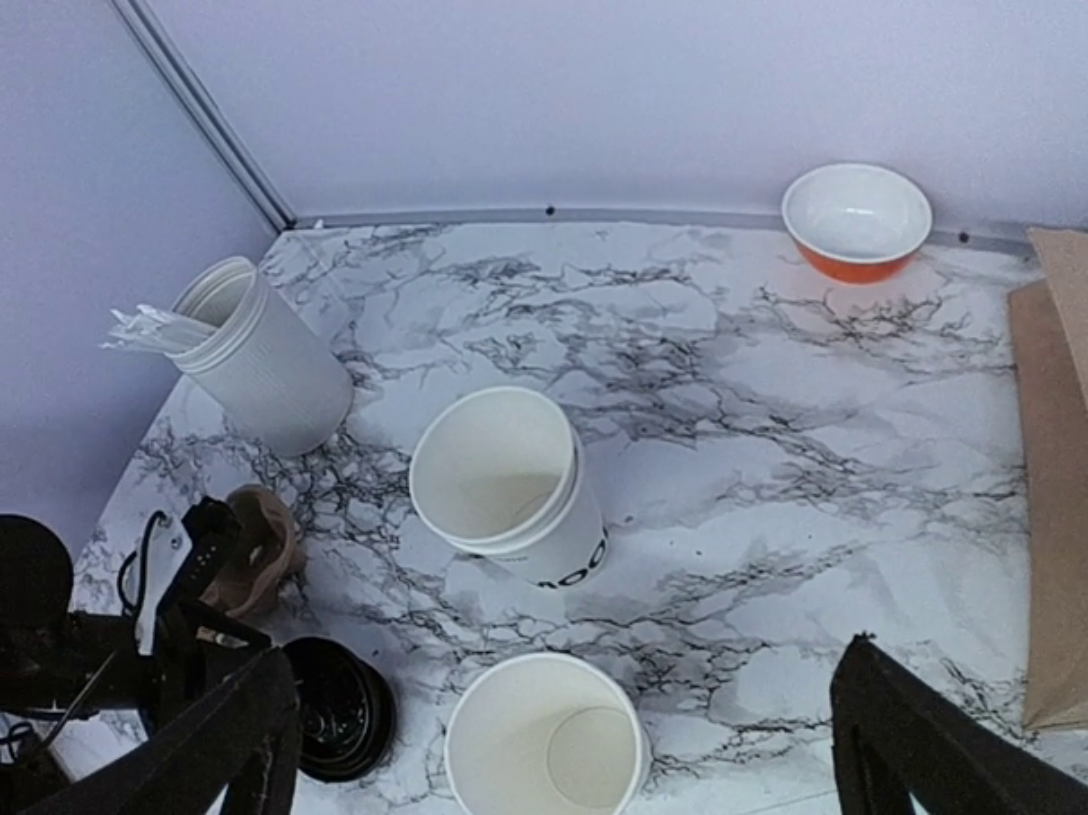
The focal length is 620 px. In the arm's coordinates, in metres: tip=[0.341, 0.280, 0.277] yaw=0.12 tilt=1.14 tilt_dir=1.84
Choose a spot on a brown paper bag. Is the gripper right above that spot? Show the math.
Brown paper bag: pixel (1079, 322)
Spot straight below the gripper: (704, 755)
Gap right in the picture ≈ 0.259 m
Gap up in the picture ≈ 0.172 m
Picture right, in the arm's axes = (cos(yaw), sin(yaw)) = (cos(0.12), sin(0.12)) = (0.993, 0.120)
Picture up, in the arm's axes = (-sin(yaw), cos(yaw)) = (-0.120, 0.993)
Move = gap right × picture right + gap up × picture up = 0.259 × (0.993, 0.120) + 0.172 × (-0.120, 0.993) = (0.237, 0.202) m
Target = tip + move = (0.341, 0.280) + (0.237, 0.202) = (0.578, 0.482) m
Distance to move = √(0.237² + 0.202²) = 0.311 m
Lined up (within 0.02 m)? 0.311 ≥ 0.02, so no
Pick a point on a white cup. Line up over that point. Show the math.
White cup: pixel (500, 487)
Spot straight below the gripper: (704, 755)
Gap right in the picture ≈ -0.098 m
Gap up in the picture ≈ 0.156 m
Picture right, in the arm's axes = (cos(yaw), sin(yaw)) = (cos(0.12), sin(0.12)) = (0.993, 0.120)
Picture up, in the arm's axes = (-sin(yaw), cos(yaw)) = (-0.120, 0.993)
Move = gap right × picture right + gap up × picture up = -0.098 × (0.993, 0.120) + 0.156 × (-0.120, 0.993) = (-0.116, 0.143) m
Target = tip + move = (0.341, 0.280) + (-0.116, 0.143) = (0.225, 0.423) m
Distance to move = √((-0.116)² + 0.143²) = 0.184 m
Lined up before moving (within 0.02 m)? 0.184 ≥ 0.02, so no
